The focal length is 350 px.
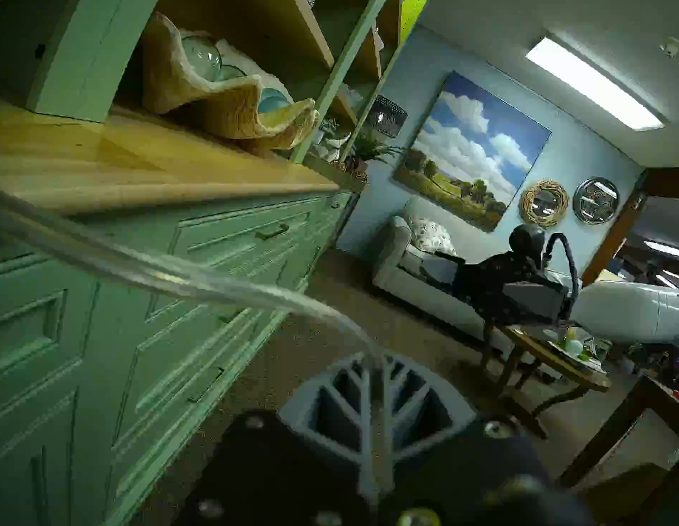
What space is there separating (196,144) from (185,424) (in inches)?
28.47

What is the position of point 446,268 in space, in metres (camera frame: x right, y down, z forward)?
(0.117, 0.007, 0.371)

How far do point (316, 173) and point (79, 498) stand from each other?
3.393 ft

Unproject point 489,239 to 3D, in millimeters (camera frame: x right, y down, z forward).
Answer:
(1583, -246, 3491)

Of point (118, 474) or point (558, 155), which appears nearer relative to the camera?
point (118, 474)

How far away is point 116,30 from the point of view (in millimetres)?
315

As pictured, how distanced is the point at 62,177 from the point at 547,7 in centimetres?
299.6

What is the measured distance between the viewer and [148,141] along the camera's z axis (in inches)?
16.08

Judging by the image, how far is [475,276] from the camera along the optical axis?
0.368m

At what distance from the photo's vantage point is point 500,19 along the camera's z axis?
2.451m

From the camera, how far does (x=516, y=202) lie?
3.454m

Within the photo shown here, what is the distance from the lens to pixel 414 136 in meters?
3.376

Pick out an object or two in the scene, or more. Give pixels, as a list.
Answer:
- cable (170, 271)

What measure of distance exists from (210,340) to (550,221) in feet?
12.425

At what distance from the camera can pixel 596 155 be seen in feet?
10.781

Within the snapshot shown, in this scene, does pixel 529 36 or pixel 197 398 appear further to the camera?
pixel 529 36

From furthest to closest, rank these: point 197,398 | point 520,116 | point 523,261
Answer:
point 520,116
point 197,398
point 523,261

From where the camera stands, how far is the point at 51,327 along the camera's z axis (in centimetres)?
26.4
